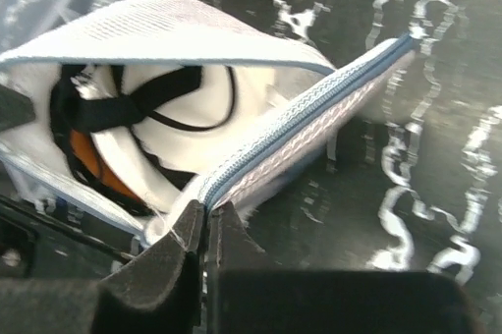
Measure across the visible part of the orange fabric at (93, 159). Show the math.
Actual size ≈ 4.2 cm
Opposite edges: (71, 131), (120, 193)
Apparent size = √((120 - 71)² + (193 - 131)²) = 79 px
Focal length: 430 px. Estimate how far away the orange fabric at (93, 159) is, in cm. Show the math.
Depth = focal length · actual size / apparent size = 430 · 4.2 / 79 = 22.9 cm
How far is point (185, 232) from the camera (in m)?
0.109
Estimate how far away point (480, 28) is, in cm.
28.6
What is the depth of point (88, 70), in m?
0.223
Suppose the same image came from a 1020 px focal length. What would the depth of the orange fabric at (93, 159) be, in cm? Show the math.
Depth = focal length · actual size / apparent size = 1020 · 4.2 / 79 = 54.2 cm
